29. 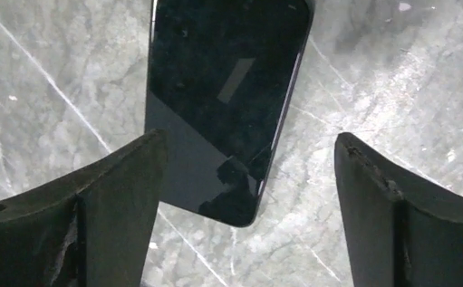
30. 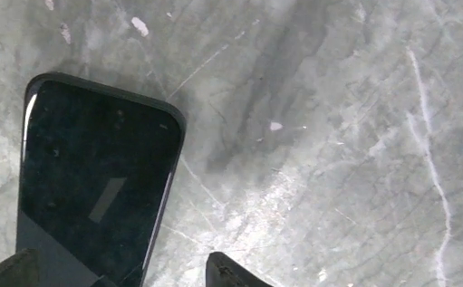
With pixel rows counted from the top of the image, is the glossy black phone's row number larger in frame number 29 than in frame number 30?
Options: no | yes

no

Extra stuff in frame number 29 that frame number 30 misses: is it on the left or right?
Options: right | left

left

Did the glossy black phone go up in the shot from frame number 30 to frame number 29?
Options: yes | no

yes

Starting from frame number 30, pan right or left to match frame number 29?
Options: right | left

left

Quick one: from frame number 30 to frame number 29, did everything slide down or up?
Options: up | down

up

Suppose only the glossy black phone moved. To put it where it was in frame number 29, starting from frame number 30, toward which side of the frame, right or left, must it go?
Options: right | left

right

